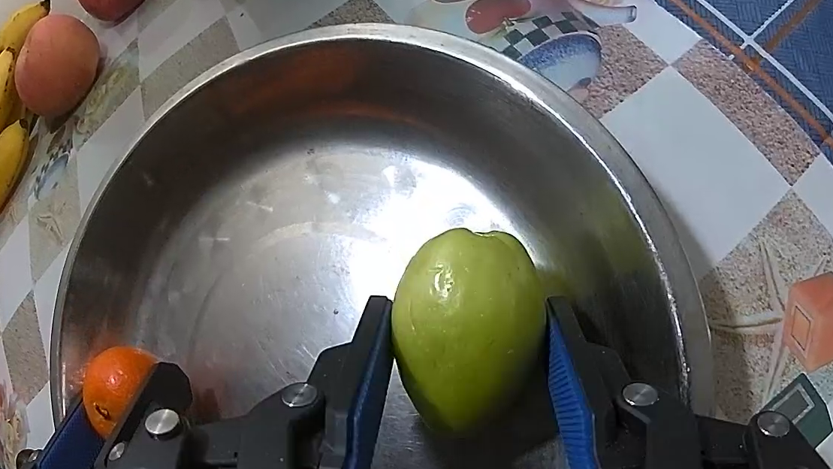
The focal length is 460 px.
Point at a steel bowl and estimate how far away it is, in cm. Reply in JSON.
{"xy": [279, 194], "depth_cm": 16.7}
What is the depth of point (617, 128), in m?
0.147
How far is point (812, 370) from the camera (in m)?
0.103
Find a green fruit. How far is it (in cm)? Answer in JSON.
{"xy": [466, 319], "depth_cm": 10.0}
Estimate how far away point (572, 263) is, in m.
0.127
